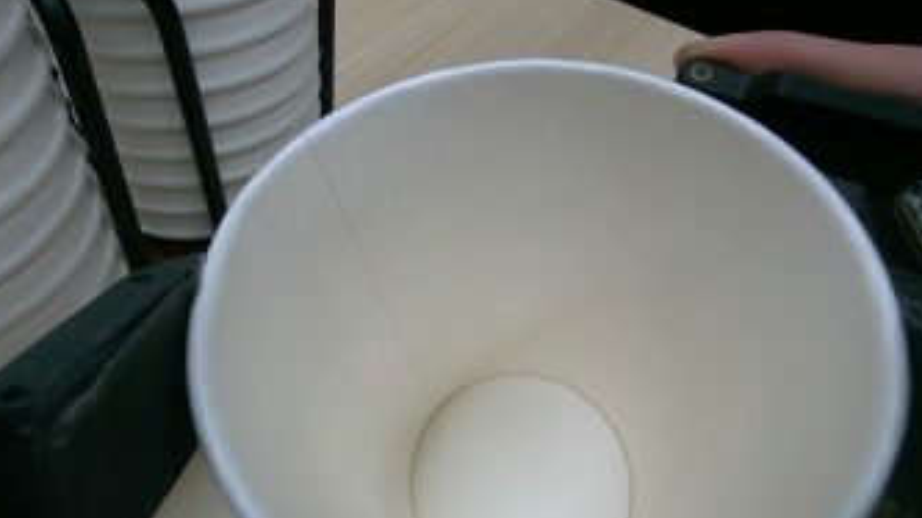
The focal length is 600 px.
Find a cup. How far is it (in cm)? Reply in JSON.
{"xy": [538, 314], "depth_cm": 12.0}
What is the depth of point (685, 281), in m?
0.092
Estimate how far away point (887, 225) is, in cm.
11.1
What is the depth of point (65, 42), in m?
0.134
